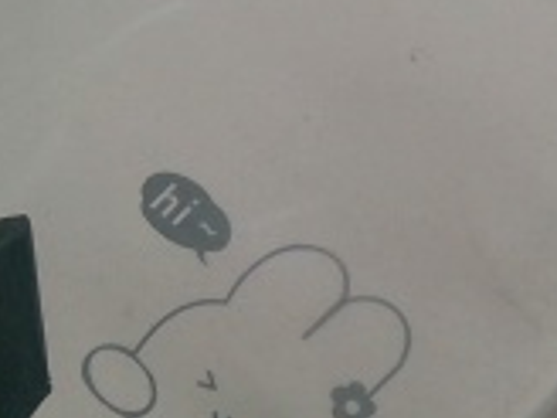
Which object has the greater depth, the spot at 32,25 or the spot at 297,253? the spot at 32,25
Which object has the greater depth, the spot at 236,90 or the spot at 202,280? the spot at 236,90
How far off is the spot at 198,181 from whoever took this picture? around 22 centimetres
